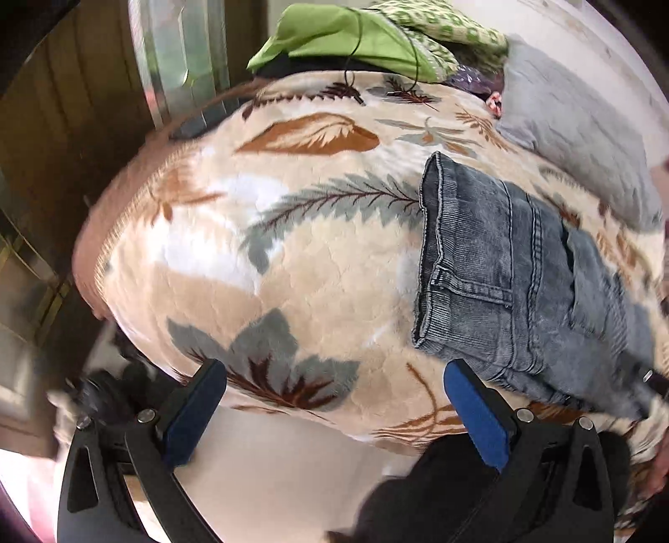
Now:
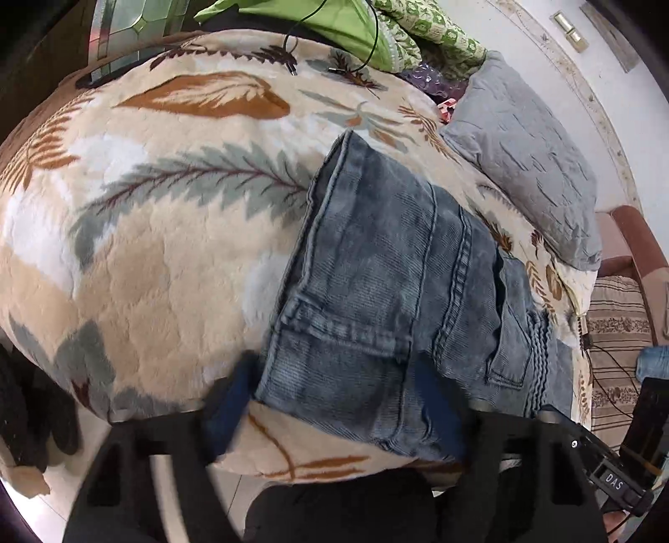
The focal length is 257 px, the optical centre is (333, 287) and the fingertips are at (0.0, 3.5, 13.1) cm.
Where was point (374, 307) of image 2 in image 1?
[485, 271]
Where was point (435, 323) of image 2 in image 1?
[526, 281]
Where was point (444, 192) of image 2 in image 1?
[513, 185]
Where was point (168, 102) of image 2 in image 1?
[280, 145]
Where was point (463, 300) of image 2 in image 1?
[543, 264]
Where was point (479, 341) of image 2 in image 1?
[560, 294]
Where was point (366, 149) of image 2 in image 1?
[453, 164]
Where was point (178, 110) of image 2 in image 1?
[293, 152]
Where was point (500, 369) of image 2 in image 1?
[581, 318]
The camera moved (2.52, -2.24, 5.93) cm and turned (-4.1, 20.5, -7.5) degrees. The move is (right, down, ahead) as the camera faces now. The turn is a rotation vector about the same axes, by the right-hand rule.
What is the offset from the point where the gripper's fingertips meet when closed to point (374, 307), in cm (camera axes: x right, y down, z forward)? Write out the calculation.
Same point in image 1: (485, 271)
Lens distortion: large, but it mostly cancels out here
With the camera's turn undone = (485, 271) rotated by (4.1, -20.5, 7.5) degrees = (381, 268)
Shift in y = 268 - 307 = -39 px
Pixels from centre = 268 - 287 = -19 px
Depth = (focal length * move down - pixels from centre * move ahead) / shift = (257 * (-2.24) - (-19) * 5.93) / (-39) = (-575.68 - (-112.67)) / (-39) = -463.01 / (-39) = 11.9 cm
Right of the camera = (x - centre x) * depth / focal length = (374 - 333) * 11.9 / 257 = 1.9 cm
Down from the camera = (y - centre y) * depth / focal length = (307 - 287) * 11.9 / 257 = 0.9 cm
Offset = (right, down, depth) - fingertips = (1.9, 0.9, 11.9) - (0.0, 3.5, 13.1) = (1.9, -2.6, -1.2) cm
Between the fingers? no
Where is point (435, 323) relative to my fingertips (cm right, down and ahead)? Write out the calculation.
Same point in image 1: (526, 281)
Lens distortion: large, but it mostly cancels out here
With the camera's turn undone = (526, 281) rotated by (4.1, -20.5, 7.5) degrees = (409, 281)
Shift in y = 281 - 323 = -42 px
Pixels from centre = 281 - 287 = -6 px
Depth = (focal length * move down - pixels from centre * move ahead) / shift = (257 * (-2.24) - (-6) * 5.93) / (-42) = (-575.68 - (-35.58)) / (-42) = -540.1 / (-42) = 12.9 cm
Right of the camera ~ 5.5 cm
Down from the camera ~ 1.9 cm
Offset = (right, down, depth) - fingertips = (5.5, 1.9, 12.9) - (0.0, 3.5, 13.1) = (5.5, -1.6, -0.2) cm
Between the fingers? no
